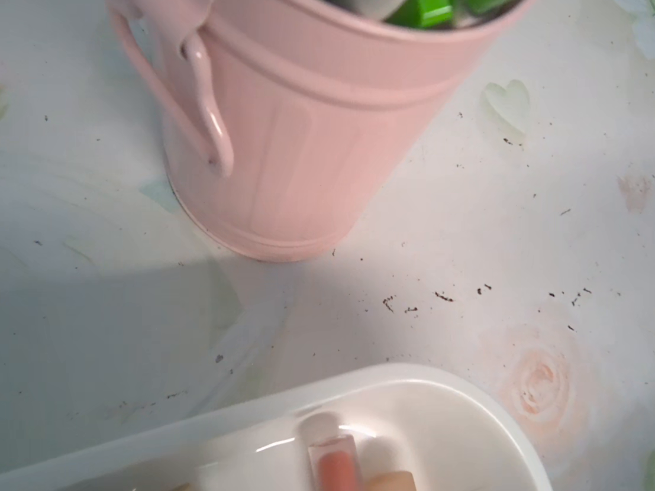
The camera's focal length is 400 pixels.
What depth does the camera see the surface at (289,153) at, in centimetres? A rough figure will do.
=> Estimated at 10 cm.
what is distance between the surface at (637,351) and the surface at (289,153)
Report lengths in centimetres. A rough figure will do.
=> Roughly 24 cm.
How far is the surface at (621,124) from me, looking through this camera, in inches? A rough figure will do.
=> Somewhere near 11 in.
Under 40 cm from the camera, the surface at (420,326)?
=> yes
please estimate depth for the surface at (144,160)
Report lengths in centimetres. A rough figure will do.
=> Depth: 17 cm.
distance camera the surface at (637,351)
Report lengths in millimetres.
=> About 222 mm from the camera.
